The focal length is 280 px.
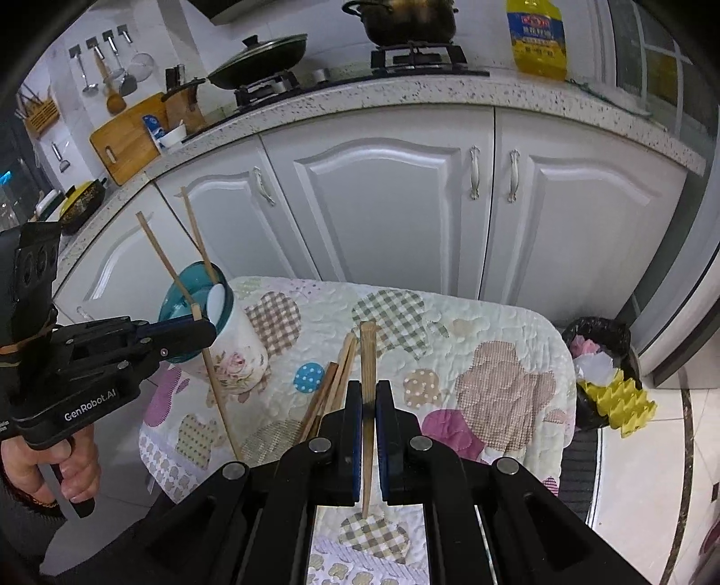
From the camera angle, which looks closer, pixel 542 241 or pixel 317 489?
pixel 317 489

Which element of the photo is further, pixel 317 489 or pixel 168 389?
pixel 168 389

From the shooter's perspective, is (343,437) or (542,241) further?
(542,241)

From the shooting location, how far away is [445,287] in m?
0.692

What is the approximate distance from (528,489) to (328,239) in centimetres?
66.6

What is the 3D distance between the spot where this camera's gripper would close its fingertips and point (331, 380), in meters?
0.202

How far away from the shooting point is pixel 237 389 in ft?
1.078

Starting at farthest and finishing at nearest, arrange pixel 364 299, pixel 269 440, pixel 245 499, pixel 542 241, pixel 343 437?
pixel 542 241 > pixel 364 299 > pixel 269 440 > pixel 343 437 > pixel 245 499

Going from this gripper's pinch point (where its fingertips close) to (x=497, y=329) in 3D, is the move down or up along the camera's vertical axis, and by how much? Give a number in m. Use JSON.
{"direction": "up", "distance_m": 0.024}

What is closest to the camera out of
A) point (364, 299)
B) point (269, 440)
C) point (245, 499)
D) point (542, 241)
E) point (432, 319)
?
point (245, 499)

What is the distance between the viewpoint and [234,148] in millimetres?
476

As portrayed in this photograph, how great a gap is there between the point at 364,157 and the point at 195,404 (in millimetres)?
508

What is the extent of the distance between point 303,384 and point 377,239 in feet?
1.327

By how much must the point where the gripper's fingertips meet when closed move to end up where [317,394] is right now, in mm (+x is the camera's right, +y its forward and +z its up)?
(-54, 189, -52)

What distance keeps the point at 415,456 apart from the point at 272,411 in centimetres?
28.5

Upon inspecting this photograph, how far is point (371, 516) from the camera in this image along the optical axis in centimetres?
22.7

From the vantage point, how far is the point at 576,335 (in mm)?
546

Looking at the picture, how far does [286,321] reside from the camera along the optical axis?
1.313ft

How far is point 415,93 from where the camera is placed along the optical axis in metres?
0.307

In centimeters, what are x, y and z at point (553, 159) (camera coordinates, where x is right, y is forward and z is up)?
(32.6, 33.2, 27.2)

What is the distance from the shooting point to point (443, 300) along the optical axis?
0.361 metres

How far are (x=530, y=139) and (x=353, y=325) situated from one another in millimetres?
419

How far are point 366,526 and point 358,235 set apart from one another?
56.9 centimetres

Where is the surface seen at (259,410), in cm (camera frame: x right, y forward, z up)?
(-13.1, 32.3, -11.6)

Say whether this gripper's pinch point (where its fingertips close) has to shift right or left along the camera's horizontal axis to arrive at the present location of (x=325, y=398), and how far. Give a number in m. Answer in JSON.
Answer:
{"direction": "left", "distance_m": 0.045}

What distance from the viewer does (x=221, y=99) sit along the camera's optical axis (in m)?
0.810

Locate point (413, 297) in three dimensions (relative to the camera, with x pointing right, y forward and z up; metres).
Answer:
(0.070, 0.374, 0.030)
